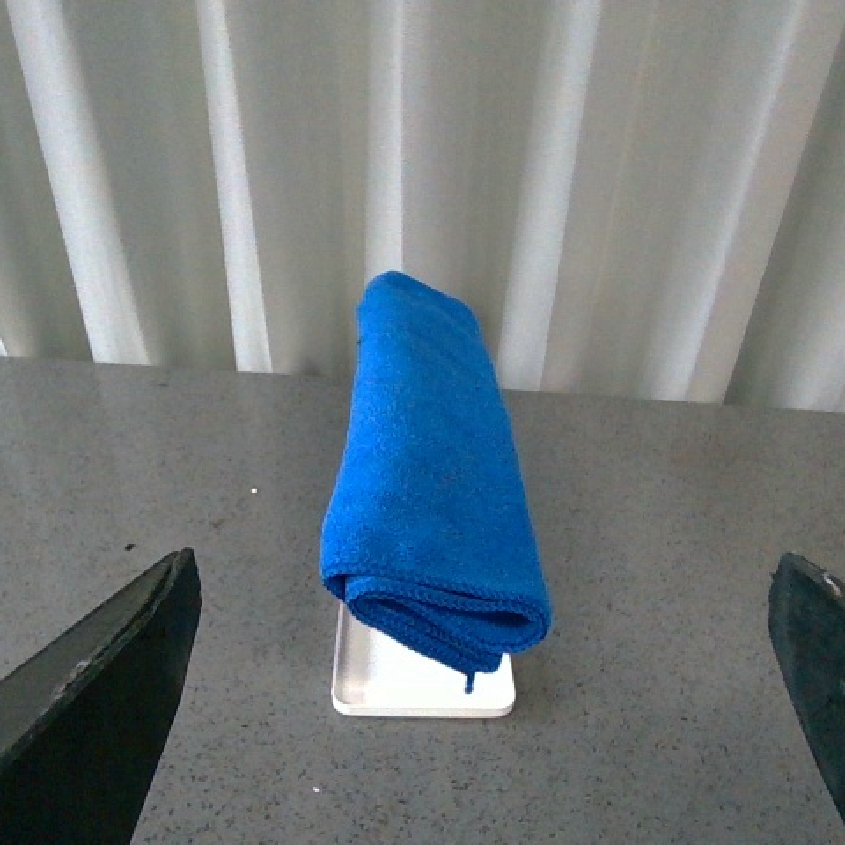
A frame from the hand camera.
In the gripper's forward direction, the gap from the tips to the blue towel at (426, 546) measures 16.7 cm.
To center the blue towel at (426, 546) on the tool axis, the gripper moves 0.3 cm to the left and 12.9 cm down.
